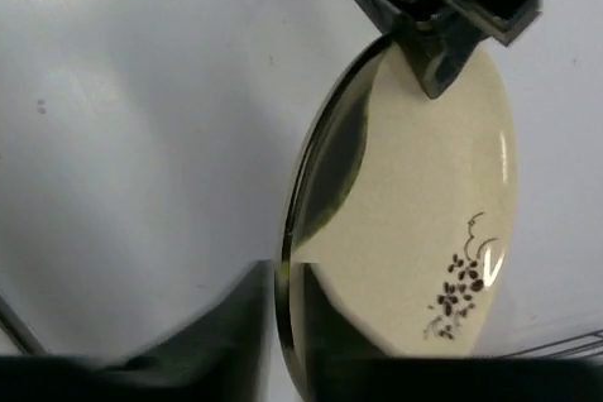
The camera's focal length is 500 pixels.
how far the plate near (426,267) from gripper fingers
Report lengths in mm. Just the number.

111

